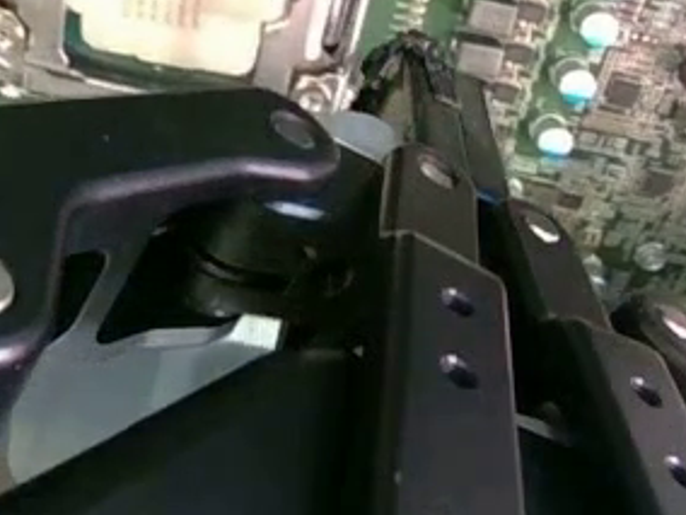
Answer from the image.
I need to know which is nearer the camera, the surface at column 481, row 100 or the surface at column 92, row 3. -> The surface at column 481, row 100.
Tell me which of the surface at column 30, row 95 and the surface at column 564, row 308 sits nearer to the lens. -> The surface at column 564, row 308.
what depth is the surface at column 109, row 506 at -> 69 millimetres.
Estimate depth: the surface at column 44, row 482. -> 70 millimetres.
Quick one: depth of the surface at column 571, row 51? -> 215 millimetres.
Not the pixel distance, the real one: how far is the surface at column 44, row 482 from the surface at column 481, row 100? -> 108 millimetres.
